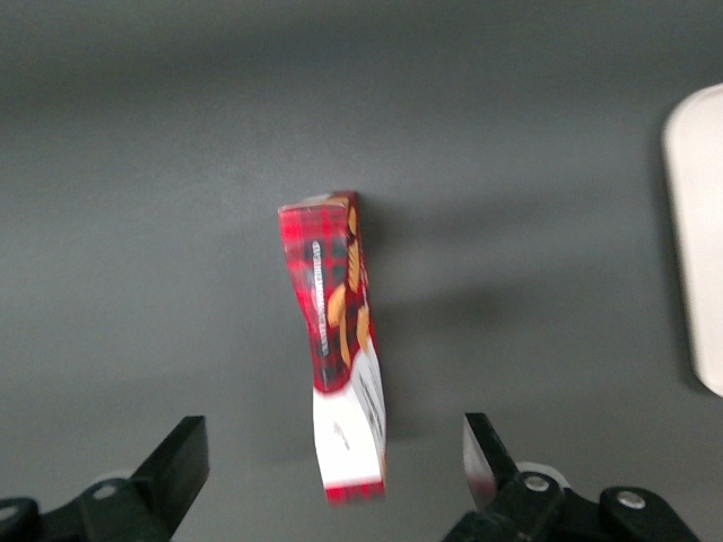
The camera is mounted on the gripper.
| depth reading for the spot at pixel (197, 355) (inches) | 15 |
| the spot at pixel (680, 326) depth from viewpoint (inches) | 15 |
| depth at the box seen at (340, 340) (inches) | 11 |
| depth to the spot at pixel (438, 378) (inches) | 15 |
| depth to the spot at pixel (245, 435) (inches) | 16 |
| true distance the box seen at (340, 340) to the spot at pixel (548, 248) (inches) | 8 |
